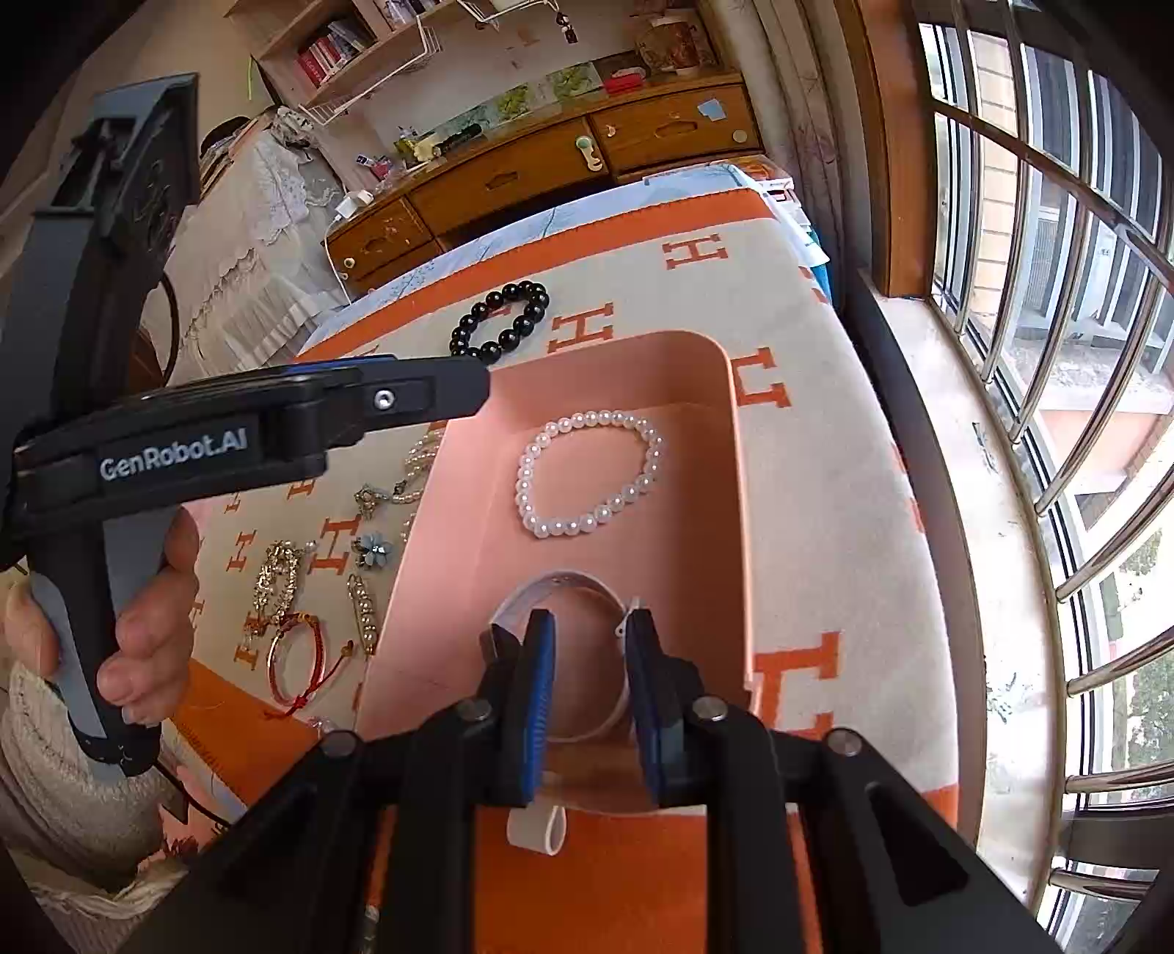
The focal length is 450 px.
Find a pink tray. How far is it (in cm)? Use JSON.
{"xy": [674, 551], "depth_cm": 17.4}
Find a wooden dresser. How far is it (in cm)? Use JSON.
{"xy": [596, 140], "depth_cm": 72.3}
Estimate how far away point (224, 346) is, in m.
1.213
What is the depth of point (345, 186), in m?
1.029
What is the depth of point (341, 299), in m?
1.170
